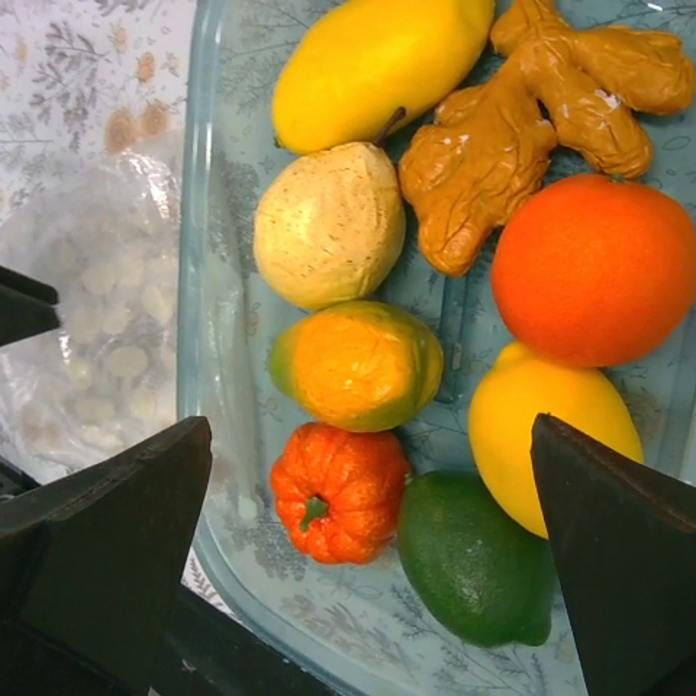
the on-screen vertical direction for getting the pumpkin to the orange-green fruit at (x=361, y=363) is up
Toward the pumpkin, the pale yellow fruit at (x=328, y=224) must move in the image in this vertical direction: down.
